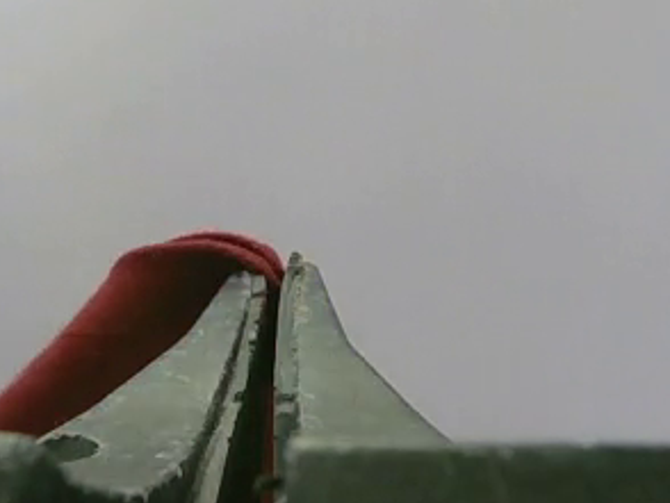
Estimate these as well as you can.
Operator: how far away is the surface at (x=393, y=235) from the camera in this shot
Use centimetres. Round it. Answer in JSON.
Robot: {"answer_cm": 81}
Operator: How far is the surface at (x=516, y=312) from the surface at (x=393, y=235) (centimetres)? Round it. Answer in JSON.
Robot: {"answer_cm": 13}
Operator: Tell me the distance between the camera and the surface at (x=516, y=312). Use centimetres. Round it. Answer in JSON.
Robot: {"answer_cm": 80}
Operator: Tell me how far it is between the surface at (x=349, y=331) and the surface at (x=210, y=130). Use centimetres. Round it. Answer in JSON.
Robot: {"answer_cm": 23}
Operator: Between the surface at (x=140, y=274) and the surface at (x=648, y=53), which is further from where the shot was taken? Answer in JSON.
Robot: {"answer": "surface at (x=648, y=53)"}
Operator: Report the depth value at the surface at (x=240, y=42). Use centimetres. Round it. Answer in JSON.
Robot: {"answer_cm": 82}
